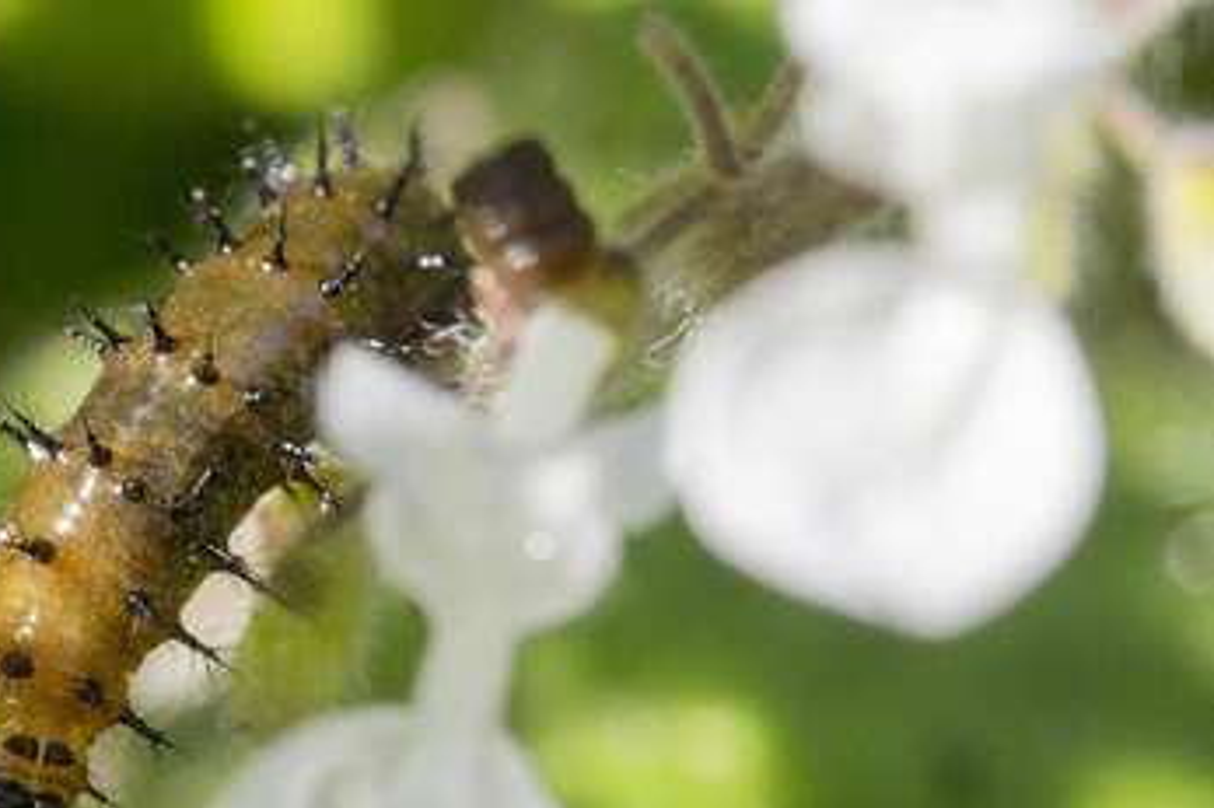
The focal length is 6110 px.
Query: How far does pixel x=523, y=341 sit from the white flower at x=435, y=799 (mm)?
Result: 14
Query: If you measured from the camera, how much farther would pixel x=753, y=781 be than the white flower at x=435, y=799 (mm)?
Result: 63
Query: Work out how far the translucent white petal at x=886, y=438 is from the camera's viewpoint. I need it in mm.
Result: 165
Query: Length of the straight line joining the translucent white petal at x=886, y=438 and pixel x=848, y=278 (mm)?
Result: 5
Query: Report the depth value at pixel x=523, y=341. I need it in mm.
Result: 176
Query: If I'm looking through this camera, how far away is pixel x=848, y=278 (mm)?
Result: 166
Query: How far is it from pixel x=15, y=725 over to pixel x=753, y=781 (mm)?
Result: 65
